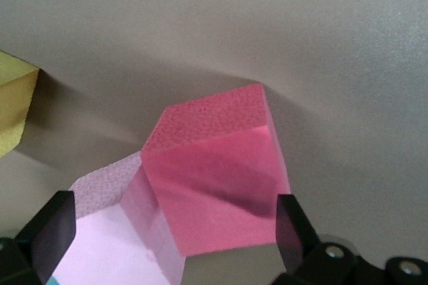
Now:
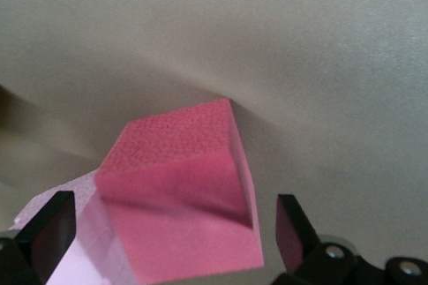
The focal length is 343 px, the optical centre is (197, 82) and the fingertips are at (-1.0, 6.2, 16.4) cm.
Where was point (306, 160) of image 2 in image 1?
[337, 143]
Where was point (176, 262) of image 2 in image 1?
[215, 234]
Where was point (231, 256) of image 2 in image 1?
[268, 228]
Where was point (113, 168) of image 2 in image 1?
[157, 145]
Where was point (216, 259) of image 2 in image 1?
[253, 232]
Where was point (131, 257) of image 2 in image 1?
[174, 229]
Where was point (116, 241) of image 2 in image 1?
[159, 213]
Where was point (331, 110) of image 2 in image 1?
[362, 94]
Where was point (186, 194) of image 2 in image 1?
[226, 168]
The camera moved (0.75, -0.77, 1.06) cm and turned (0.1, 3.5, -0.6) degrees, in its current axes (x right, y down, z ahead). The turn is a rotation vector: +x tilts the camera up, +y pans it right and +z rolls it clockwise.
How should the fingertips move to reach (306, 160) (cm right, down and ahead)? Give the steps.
In image 1: (337, 143)
Lens distortion: small
With the camera's turn undone = (337, 143) rotated by (-0.1, -3.5, 0.6) degrees = (313, 144)
Parallax in y = 144 - 160 = -16 px
Pixels from centre = 144 - 82 = 62 px
Depth = (focal length * move down - pixels from centre * move ahead) / parallax = (343 * (-0.77) - 62 * 1.06) / (-16) = (-264.11 - 65.72) / (-16) = -329.83 / (-16) = 20.6 cm
Right of the camera = (x - centre x) * depth / focal length = (306 - 197) * 20.6 / 343 = 6.5 cm
Down from the camera = (y - centre y) * depth / focal length = (160 - 82) * 20.6 / 343 = 4.7 cm
Offset = (right, down, depth) - fingertips = (6.5, 4.7, 20.6) - (-1.0, 6.2, 16.4) = (7.5, -1.5, 4.2) cm
Would the fingertips close on that exact spot? no
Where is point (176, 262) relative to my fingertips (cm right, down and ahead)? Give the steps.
In image 1: (215, 234)
Lens distortion: small
With the camera's turn undone = (215, 234) rotated by (-0.1, -3.5, 0.6) degrees = (192, 235)
Parallax in y = 235 - 262 = -27 px
Pixels from centre = 235 - 82 = 153 px
Depth = (focal length * move down - pixels from centre * move ahead) / parallax = (343 * (-0.77) - 153 * 1.06) / (-27) = (-264.11 - 162.18) / (-27) = -426.29 / (-27) = 15.8 cm
Right of the camera = (x - centre x) * depth / focal length = (176 - 197) * 15.8 / 343 = -1.0 cm
Down from the camera = (y - centre y) * depth / focal length = (262 - 82) * 15.8 / 343 = 8.3 cm
Offset = (right, down, depth) - fingertips = (-1.0, 8.3, 15.8) - (-1.0, 6.2, 16.4) = (0.0, 2.1, -0.6) cm
Would the fingertips close on that exact spot? no
